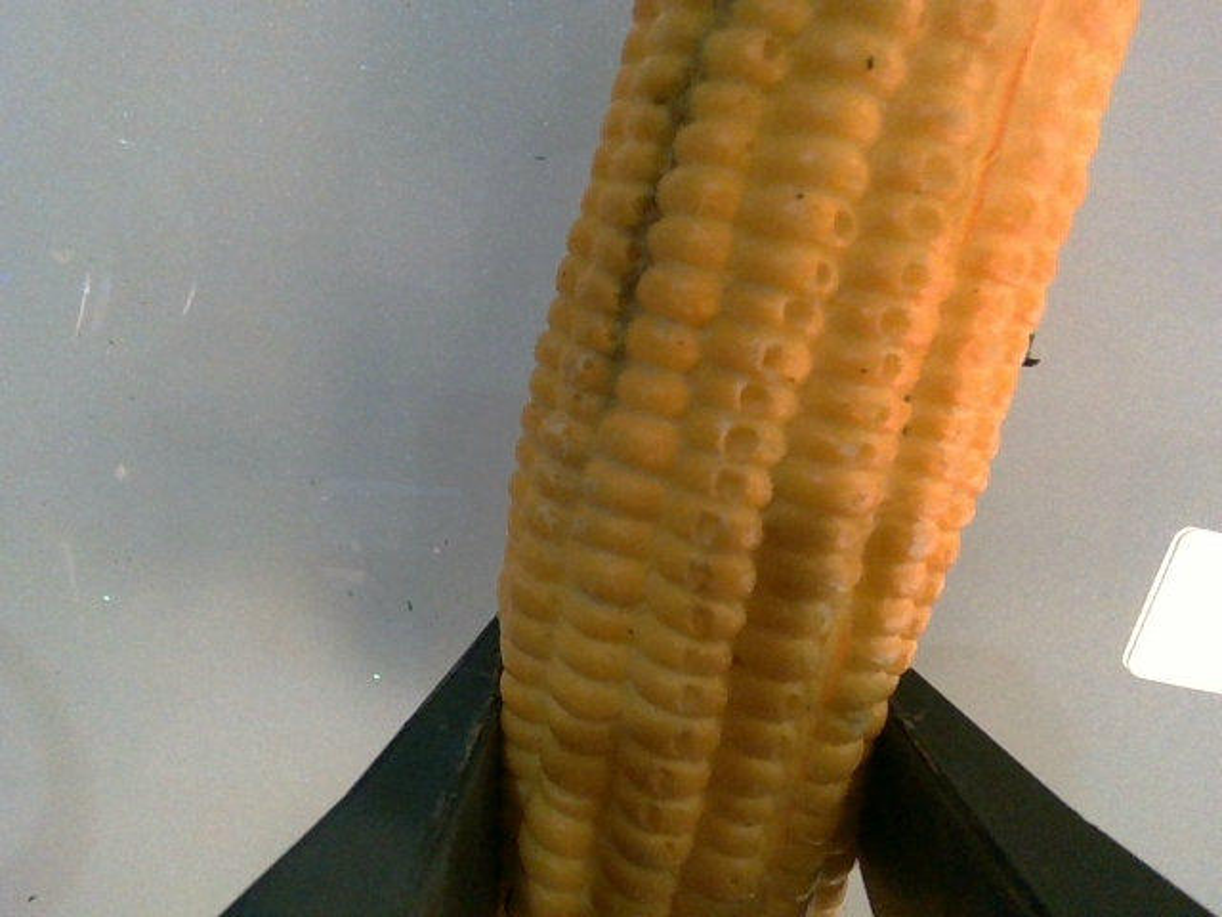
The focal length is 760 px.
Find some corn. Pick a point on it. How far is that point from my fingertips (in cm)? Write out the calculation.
Where the fingertips would meet: at (671, 638), depth ~ 10.0 cm
Corn: at (837, 186), depth ~ 6.0 cm
Forward = object depth - fingertip depth = 6.0 - 10.0 = -4.0 cm
Right of the fingertips ~ 1.0 cm
Down from the fingertips ~ -4.5 cm
Straight-line distance = sqrt(forward**2 + right**2 + down**2) = sqrt((-4.0)**2 + 1.0**2 + (-4.5)**2) = 6.1 cm
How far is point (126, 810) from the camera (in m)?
0.136
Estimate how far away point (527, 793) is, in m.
0.074
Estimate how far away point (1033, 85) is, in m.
0.060
